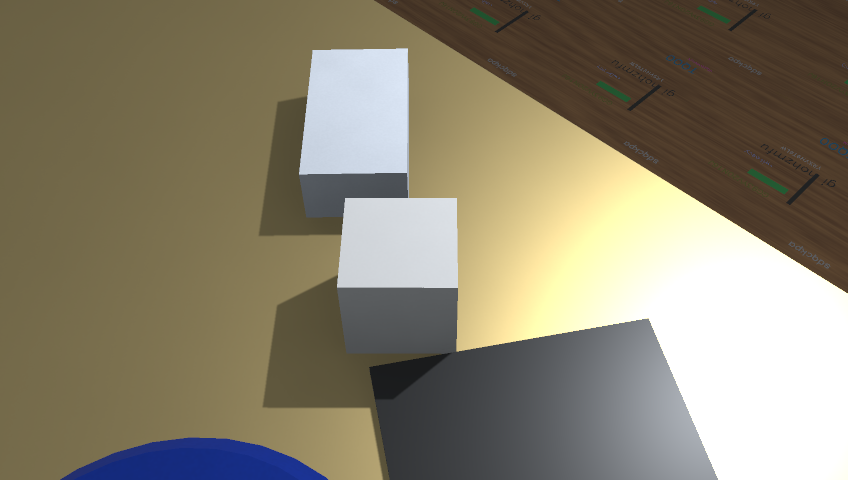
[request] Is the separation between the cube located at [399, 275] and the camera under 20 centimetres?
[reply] no
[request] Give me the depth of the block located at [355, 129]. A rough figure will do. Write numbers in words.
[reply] thirty-three centimetres
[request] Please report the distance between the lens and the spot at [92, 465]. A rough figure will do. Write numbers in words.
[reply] fifteen centimetres
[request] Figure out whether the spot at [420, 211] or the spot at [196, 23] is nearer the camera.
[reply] the spot at [420, 211]
